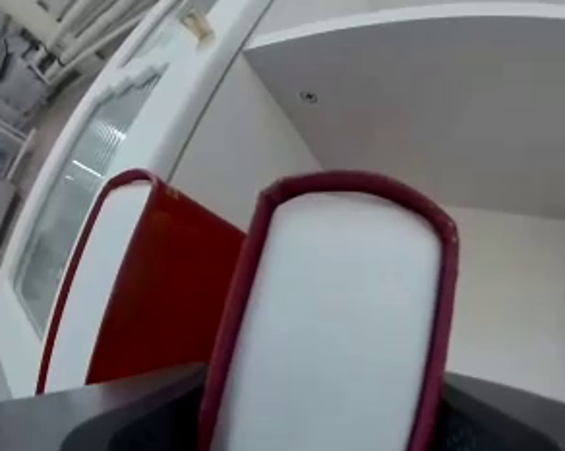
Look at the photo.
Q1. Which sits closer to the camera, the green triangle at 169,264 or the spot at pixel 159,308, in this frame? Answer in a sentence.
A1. I'd need a view that shows the green triangle, and this one doesn't.

Q2. What depth would a depth sensor at the camera report for the book at 327,393? Answer in a sentence.
A2. The camera sees the book at 327,393 at a depth of 0.061 m.

